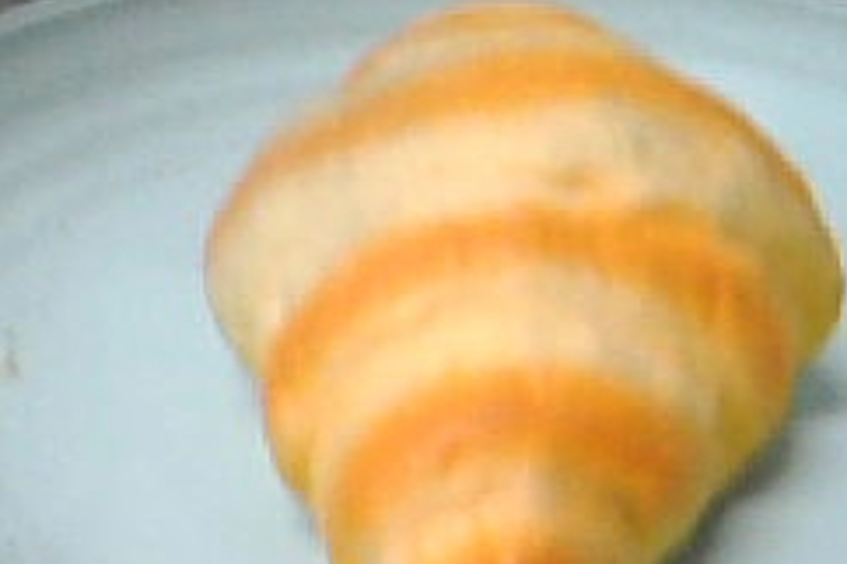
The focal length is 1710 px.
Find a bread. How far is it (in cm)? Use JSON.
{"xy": [530, 285], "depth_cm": 20.7}
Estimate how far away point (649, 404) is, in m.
0.206
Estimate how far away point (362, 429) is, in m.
0.203
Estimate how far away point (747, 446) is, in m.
0.226
